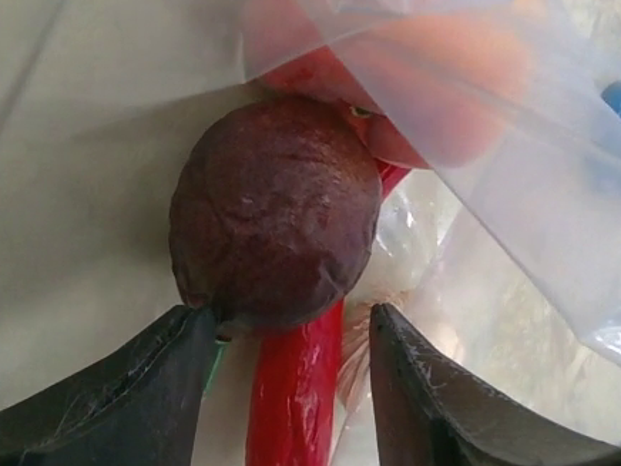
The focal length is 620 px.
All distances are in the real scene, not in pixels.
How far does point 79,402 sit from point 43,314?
8.8 cm

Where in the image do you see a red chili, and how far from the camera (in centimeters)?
[286,438], 18.1 centimeters

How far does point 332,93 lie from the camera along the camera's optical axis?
0.580 feet

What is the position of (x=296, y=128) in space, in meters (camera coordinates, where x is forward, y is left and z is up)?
(0.159, 0.004, 0.027)

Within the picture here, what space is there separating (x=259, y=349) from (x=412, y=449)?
0.412 feet

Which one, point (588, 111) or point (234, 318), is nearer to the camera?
point (234, 318)

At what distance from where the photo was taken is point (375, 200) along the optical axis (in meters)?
0.168

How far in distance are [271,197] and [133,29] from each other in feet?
0.195

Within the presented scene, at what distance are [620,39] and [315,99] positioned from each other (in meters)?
0.213

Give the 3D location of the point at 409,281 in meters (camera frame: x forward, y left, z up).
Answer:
(0.251, -0.040, -0.020)

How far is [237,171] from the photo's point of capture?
153 millimetres

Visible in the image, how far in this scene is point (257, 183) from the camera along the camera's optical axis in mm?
152

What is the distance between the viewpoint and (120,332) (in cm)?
18.0

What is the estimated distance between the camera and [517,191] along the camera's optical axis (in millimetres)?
268

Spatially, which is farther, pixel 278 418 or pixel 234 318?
pixel 278 418

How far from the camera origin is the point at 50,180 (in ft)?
0.518

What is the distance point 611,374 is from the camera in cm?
39.0

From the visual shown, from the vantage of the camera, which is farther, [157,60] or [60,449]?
[157,60]
